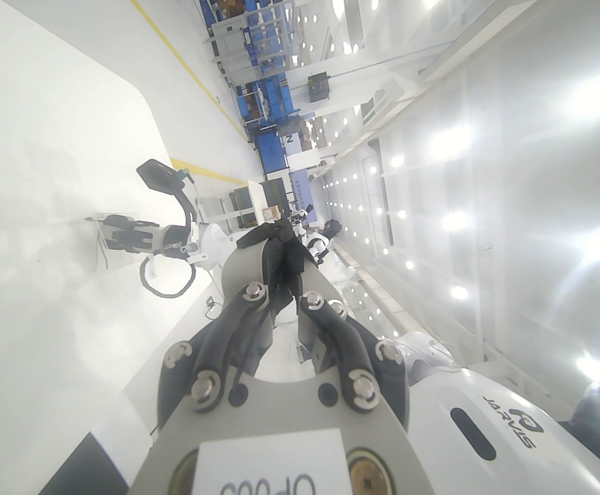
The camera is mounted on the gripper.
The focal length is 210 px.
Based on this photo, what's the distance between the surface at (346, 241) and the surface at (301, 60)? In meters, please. about 5.00 meters
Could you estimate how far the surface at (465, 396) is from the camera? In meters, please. about 0.36 meters
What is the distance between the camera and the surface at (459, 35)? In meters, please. about 3.44 meters
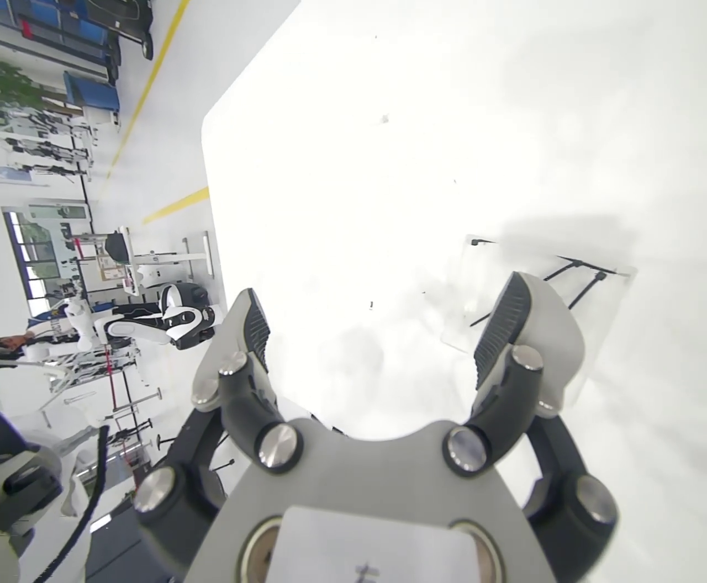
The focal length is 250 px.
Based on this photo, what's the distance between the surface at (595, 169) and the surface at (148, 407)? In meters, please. about 7.13 meters
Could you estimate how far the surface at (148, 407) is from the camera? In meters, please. about 4.87 meters
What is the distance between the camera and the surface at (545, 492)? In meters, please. about 0.06 meters
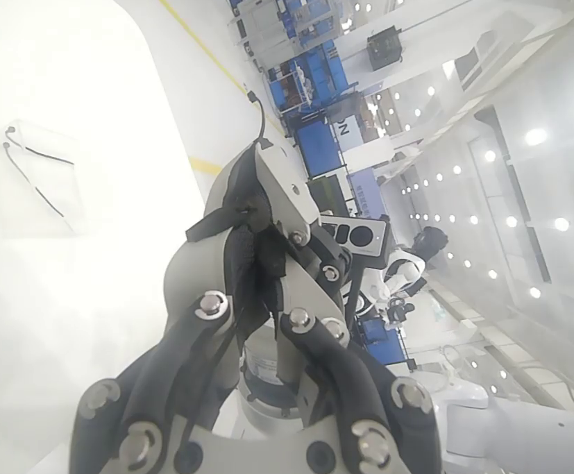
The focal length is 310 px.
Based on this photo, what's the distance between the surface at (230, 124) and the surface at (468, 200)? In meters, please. about 8.90 meters
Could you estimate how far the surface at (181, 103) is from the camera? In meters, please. about 2.25 meters
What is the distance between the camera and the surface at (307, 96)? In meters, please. about 6.49 meters
